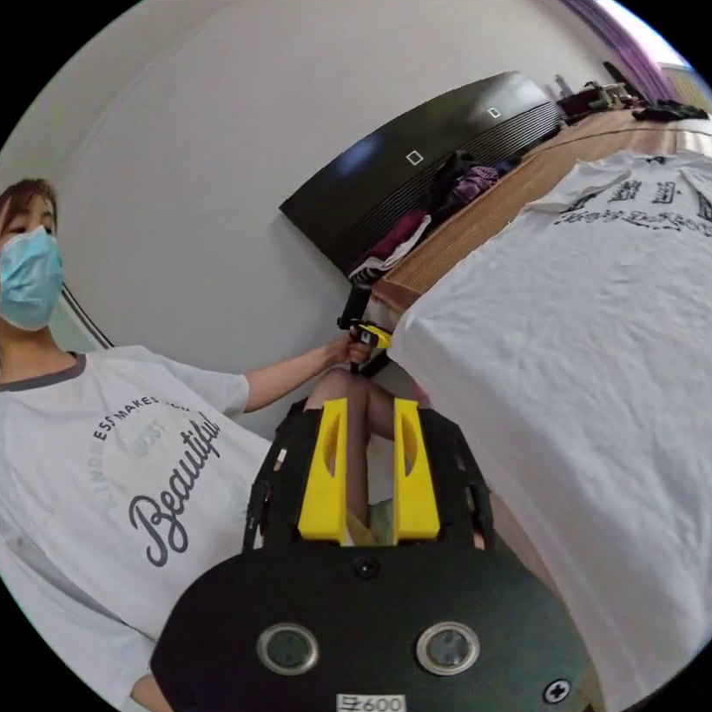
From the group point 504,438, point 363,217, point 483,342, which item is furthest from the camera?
point 363,217

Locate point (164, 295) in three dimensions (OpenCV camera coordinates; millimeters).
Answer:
(-1615, -531, 1685)

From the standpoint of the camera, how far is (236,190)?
1.508 metres

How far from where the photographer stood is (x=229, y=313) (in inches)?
71.24

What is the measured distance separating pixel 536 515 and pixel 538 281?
0.333 meters

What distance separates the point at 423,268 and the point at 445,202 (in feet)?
2.566

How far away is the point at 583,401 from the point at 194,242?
7.419 feet

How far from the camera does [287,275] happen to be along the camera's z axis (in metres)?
1.769

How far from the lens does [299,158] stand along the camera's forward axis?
1.479m

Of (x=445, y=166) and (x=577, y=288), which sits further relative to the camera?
(x=445, y=166)

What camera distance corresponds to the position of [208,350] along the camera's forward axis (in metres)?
1.878

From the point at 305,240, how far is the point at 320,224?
0.178m

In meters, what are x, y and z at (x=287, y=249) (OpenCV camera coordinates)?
(-0.508, -0.792, 1.706)

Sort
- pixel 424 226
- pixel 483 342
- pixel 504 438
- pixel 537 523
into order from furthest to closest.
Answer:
pixel 424 226 > pixel 483 342 > pixel 504 438 > pixel 537 523

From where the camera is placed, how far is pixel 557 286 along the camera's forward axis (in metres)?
0.279

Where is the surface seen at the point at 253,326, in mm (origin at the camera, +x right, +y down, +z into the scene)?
(-814, -239, 1868)

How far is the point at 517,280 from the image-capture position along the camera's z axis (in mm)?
361

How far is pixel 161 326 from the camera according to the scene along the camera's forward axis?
5.783ft

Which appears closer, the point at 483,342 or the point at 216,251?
the point at 483,342

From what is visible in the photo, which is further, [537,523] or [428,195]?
[428,195]

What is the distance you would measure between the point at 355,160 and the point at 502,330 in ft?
5.871

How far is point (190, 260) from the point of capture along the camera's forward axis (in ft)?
5.343

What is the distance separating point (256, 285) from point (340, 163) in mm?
1092
